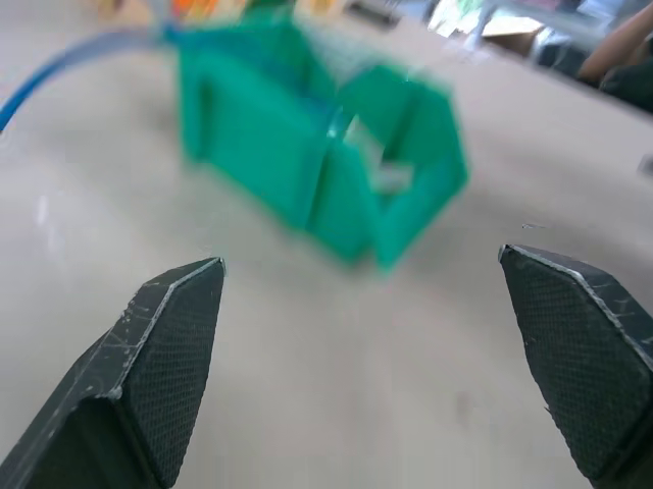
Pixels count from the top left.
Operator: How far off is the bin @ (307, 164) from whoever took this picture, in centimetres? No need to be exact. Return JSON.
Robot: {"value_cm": 21}
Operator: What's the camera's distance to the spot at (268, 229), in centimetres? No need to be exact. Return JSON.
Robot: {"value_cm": 22}
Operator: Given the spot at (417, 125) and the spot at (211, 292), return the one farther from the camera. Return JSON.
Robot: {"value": "spot at (417, 125)"}
